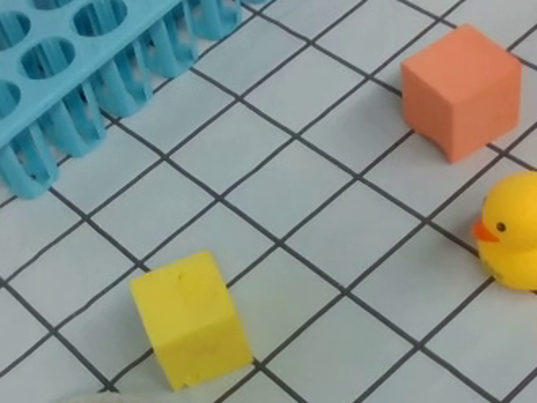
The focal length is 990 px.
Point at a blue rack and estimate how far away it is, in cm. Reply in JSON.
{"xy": [15, 85], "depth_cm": 43.8}
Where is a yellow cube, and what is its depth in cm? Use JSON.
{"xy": [181, 298], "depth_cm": 37.2}
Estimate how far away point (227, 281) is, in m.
0.419
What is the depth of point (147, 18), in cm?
44.7
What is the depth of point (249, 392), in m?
0.385
